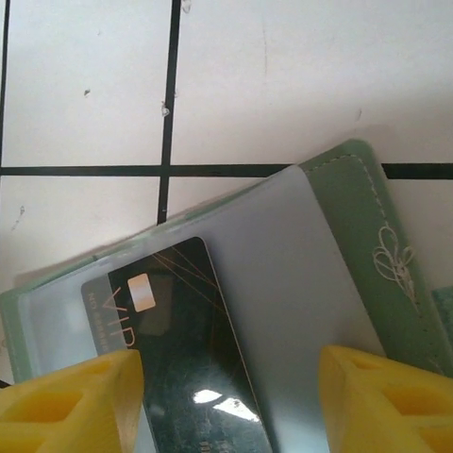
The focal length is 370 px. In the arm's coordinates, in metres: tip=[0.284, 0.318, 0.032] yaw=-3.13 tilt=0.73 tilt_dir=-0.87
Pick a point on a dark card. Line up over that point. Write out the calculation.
Dark card: pixel (183, 349)
Where the gripper would land: (252, 355)
Offset right in the image ≈ -0.022 m
Offset up in the image ≈ 0.000 m
Image right, in the arm's axes = (cos(yaw), sin(yaw)) = (cos(-3.13), sin(-3.13)) = (-1.000, -0.012)
Image up, in the arm's axes = (-sin(yaw), cos(yaw)) = (0.012, -1.000)
Move = offset right × image right + offset up × image up = -0.022 × (-1.000, -0.012) + 0.000 × (0.012, -1.000) = (0.022, 0.000) m
Goal = tip + move = (0.284, 0.318) + (0.022, 0.000) = (0.306, 0.318) m
Distance to move = √(0.022² + 0.000²) = 0.022 m
Already lined up (within 0.02 m)? 0.022 ≥ 0.02, so no
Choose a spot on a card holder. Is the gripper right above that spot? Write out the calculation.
Card holder: pixel (362, 235)
Where the gripper would land: (252, 355)
Offset right in the image ≈ 0.030 m
Offset up in the image ≈ 0.033 m
Image right, in the arm's axes = (cos(yaw), sin(yaw)) = (cos(-3.13), sin(-3.13)) = (-1.000, -0.012)
Image up, in the arm's axes = (-sin(yaw), cos(yaw)) = (0.012, -1.000)
Move = offset right × image right + offset up × image up = 0.030 × (-1.000, -0.012) + 0.033 × (0.012, -1.000) = (-0.030, -0.033) m
Goal = tip + move = (0.284, 0.318) + (-0.030, -0.033) = (0.254, 0.285) m
Distance to move = √((-0.030)² + (-0.033)²) = 0.045 m
Lined up (within 0.02 m)? 0.045 ≥ 0.02, so no
